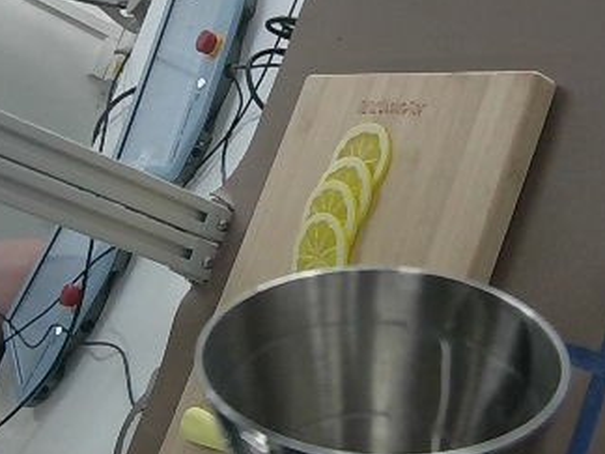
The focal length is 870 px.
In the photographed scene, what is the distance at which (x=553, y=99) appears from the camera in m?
0.480

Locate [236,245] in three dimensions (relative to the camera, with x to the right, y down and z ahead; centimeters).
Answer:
(-5.2, 1.4, 67.9)

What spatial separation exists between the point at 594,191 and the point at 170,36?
0.856m

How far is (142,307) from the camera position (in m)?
1.026

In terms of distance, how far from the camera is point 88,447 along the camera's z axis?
1.004 metres

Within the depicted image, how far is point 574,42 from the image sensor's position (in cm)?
48.2

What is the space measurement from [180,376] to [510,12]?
1.203ft

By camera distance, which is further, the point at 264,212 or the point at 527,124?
the point at 264,212

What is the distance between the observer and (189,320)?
704mm

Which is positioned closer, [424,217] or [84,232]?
[424,217]

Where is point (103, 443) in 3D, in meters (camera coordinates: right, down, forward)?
(-0.220, 0.240, 0.979)

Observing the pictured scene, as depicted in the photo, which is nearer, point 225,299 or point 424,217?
point 424,217

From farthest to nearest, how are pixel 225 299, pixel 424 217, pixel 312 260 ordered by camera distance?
pixel 225 299
pixel 312 260
pixel 424 217

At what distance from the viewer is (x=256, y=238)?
2.113ft

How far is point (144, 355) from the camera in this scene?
981mm

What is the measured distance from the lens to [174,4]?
1224 mm

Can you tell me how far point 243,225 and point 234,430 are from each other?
1.709 feet

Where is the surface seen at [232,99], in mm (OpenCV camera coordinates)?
(-83, -151, 1023)

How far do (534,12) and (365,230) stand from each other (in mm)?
168

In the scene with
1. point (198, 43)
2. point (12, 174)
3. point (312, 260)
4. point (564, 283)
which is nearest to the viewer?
point (564, 283)

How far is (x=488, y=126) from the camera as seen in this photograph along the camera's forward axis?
489mm

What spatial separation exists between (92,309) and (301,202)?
1.876 feet

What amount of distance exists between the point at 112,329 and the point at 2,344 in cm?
52.0
